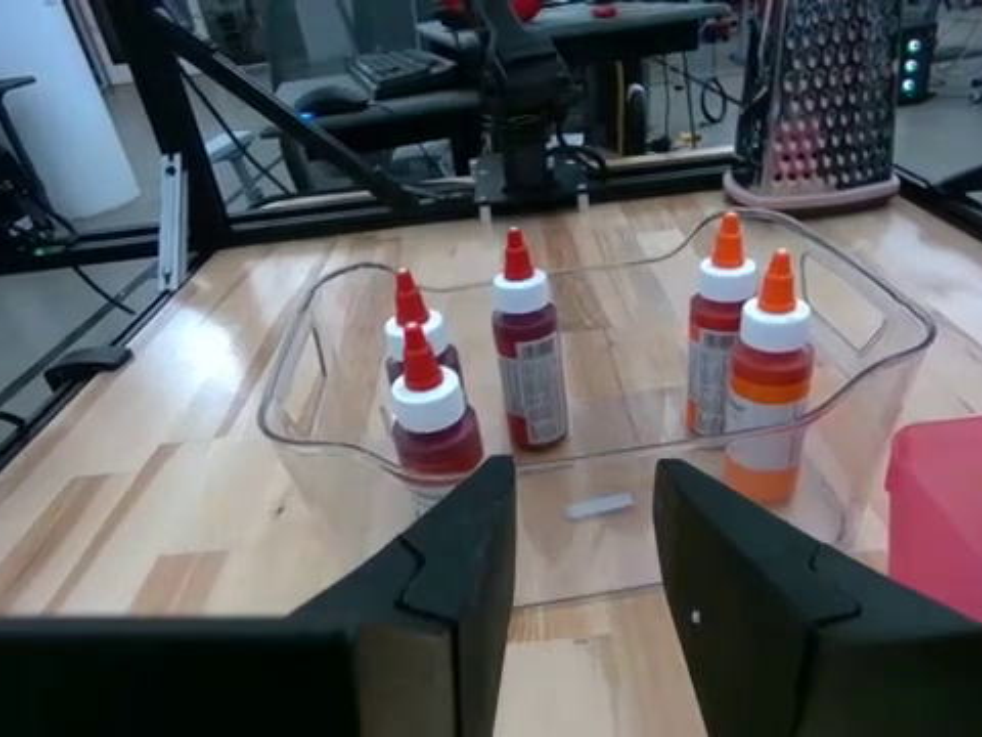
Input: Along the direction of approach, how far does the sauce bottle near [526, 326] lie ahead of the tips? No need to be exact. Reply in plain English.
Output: In the pointing direction, the distance still to close between the jaws and the sauce bottle near [526, 326] is 214mm.
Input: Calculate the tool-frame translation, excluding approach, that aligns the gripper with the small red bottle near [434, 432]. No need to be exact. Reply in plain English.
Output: To center the small red bottle near [434, 432] on the tool axis, the gripper moves 45mm to the left and 56mm down.
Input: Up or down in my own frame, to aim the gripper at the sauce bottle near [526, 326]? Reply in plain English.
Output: In the tool frame, the vertical direction toward the sauce bottle near [526, 326] is down.
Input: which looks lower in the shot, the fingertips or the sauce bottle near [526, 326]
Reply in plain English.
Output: In the shot, the fingertips appear lower than the sauce bottle near [526, 326].
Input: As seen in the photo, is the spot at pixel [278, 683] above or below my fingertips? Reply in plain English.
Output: In the photo, the spot at pixel [278, 683] is below the fingertips.
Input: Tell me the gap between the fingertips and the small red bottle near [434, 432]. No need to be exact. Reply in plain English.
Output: Distance from the fingertips to the small red bottle near [434, 432]: 153mm.
